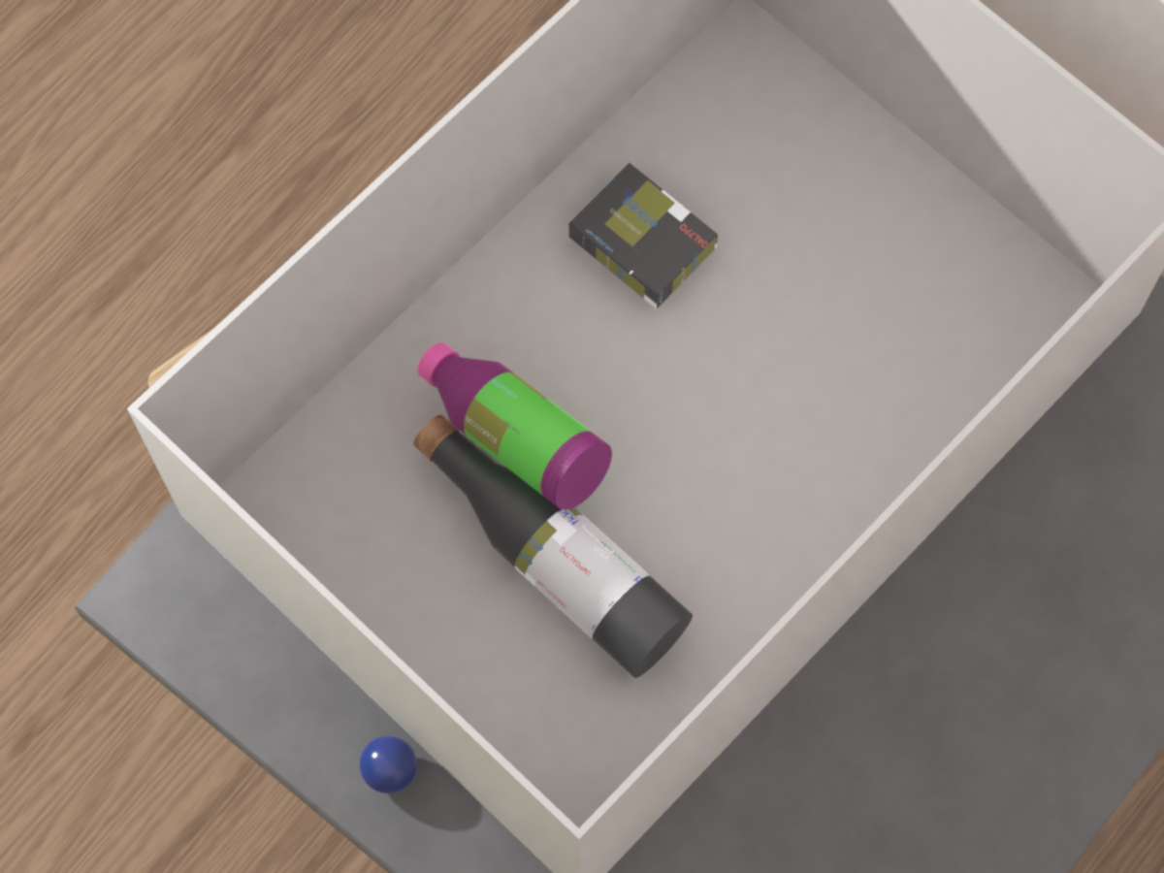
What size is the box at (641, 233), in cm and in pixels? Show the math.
Physical size ≈ 9.2 cm
Edge pixels: (596, 196), (690, 274)
Size in the image = √((690 − 596)² + (274 − 196)²) = 122 px
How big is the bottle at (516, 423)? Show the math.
Physical size ≈ 15.9 cm
Edge pixels: (425, 354), (597, 486)
Size in the image = √((597 − 425)² + (486 − 354)²) = 217 px
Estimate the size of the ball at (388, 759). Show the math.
Physical size ≈ 3.9 cm
Edge pixels: (388, 735), (388, 792)
Size in the image = 792 − 735 = 57 px
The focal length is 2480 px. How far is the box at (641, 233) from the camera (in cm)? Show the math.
Distance = focal length × physical size ÷ size in the image = 2480 × 9.2 ÷ 122 = 187.0 cm
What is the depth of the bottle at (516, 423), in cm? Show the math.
Distance = focal length × physical size ÷ size in the image = 2480 × 15.9 ÷ 217 = 181.7 cm
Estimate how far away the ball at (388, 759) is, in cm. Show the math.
Distance = focal length × physical size ÷ size in the image = 2480 × 3.9 ÷ 57 = 169.7 cm
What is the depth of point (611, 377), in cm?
182.3
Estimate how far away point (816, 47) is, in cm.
190.7
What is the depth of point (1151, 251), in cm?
165.1
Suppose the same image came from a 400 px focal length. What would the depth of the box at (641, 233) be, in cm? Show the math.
Distance = focal length × physical size ÷ size in the image = 400 × 9.2 ÷ 122 = 30.2 cm
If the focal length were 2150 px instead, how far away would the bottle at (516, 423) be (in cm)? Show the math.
Distance = focal length × physical size ÷ size in the image = 2150 × 15.9 ÷ 217 = 157.5 cm
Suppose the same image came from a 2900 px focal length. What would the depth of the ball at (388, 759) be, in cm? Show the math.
Distance = focal length × physical size ÷ size in the image = 2900 × 3.9 ÷ 57 = 198.4 cm
